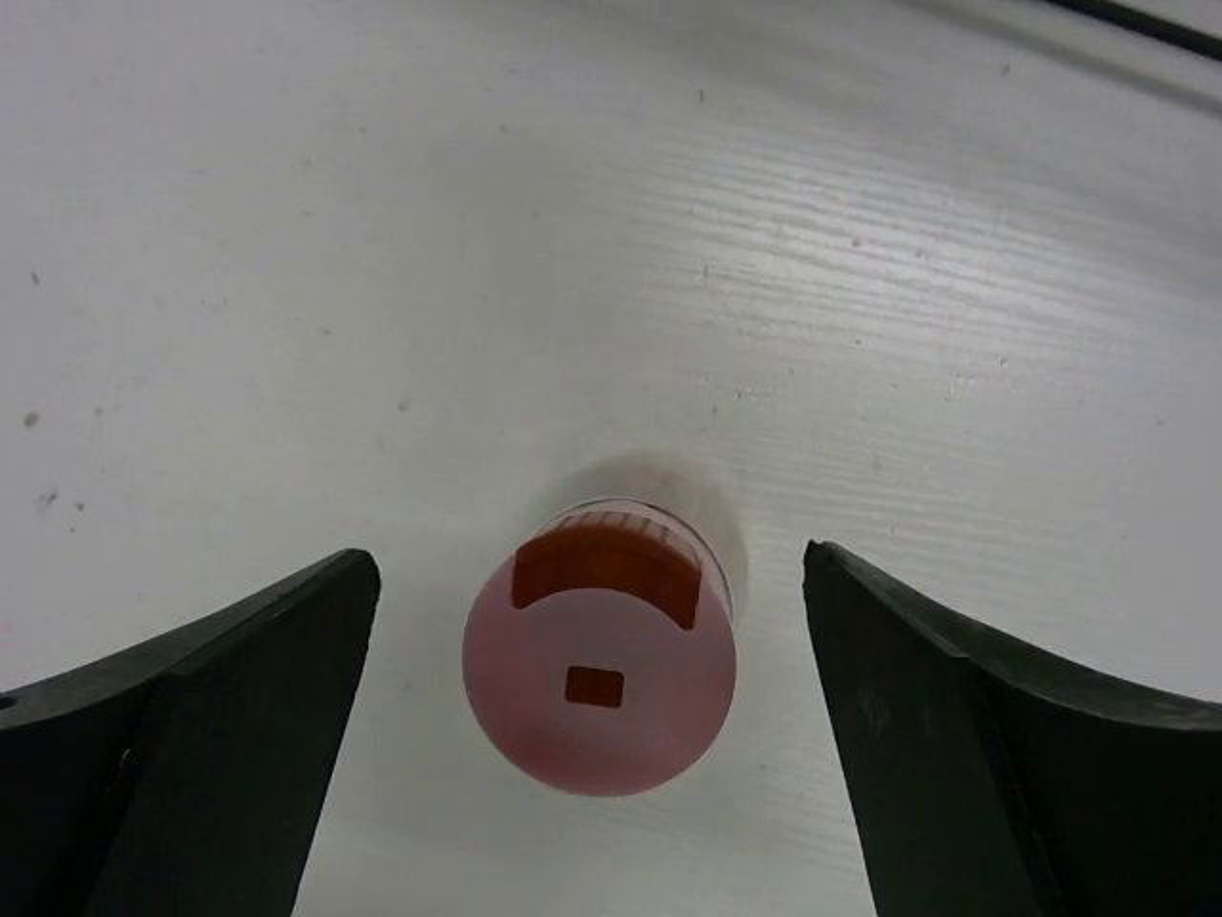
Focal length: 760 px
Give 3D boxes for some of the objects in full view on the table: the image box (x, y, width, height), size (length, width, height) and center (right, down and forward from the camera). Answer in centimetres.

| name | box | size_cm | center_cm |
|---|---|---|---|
| pink bottle | [464, 457, 283, 340] | [5.3, 5.1, 11.1] | [0.5, 2.7, 17.4] |

